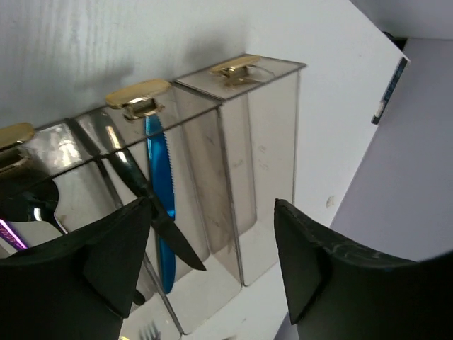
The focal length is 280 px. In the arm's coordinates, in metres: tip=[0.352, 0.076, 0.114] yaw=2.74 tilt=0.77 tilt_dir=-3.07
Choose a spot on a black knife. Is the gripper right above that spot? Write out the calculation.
Black knife: pixel (180, 248)
Going straight down, the gripper lands at: (129, 141)
Error right in the image ≈ 0.030 m
Error up in the image ≈ -0.133 m
Image right, in the arm's axes = (cos(yaw), sin(yaw)) = (cos(2.74), sin(2.74)) = (-0.920, 0.391)
Image up, in the arm's axes = (-sin(yaw), cos(yaw)) = (-0.391, -0.920)
Move = error right × image right + error up × image up = 0.030 × (-0.920, 0.391) + (-0.133) × (-0.391, -0.920) = (0.024, 0.134) m
Target = tip + move = (0.352, 0.076) + (0.024, 0.134) = (0.376, 0.210) m
Length of the move = √(0.024² + 0.134²) = 0.136 m
Lined up (within 0.02 m)? 0.136 ≥ 0.02, so no
